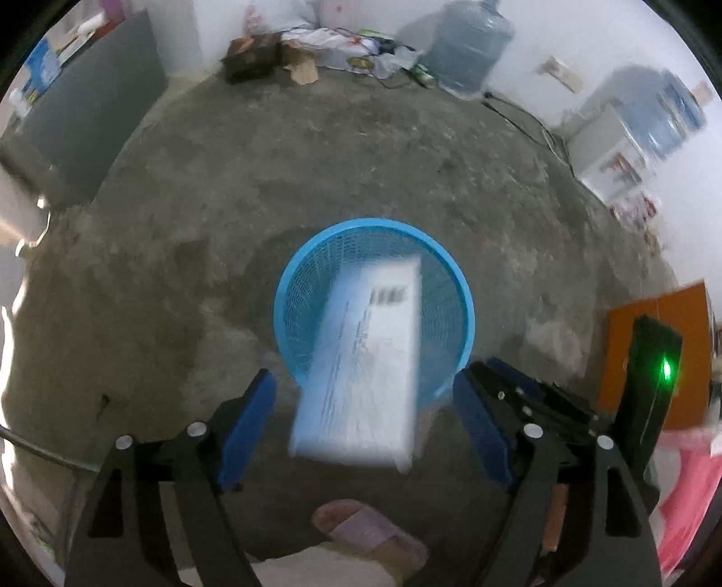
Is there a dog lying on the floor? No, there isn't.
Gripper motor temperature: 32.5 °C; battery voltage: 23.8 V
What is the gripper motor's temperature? The gripper motor is at 32.5 °C.
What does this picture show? A robot gripper's view looks down on a blurry white and blue box over a round blue basket on a grey concrete floor, with large water bottles and clutter along the wall.
Camera-to-bare concrete floor at pixel column 225, row 203 range? A rough figure will do. around 542 millimetres
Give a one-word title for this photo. Basket
For the spot at column 427, row 258 and the spot at column 257, row 150, which is farther from the camera? the spot at column 257, row 150
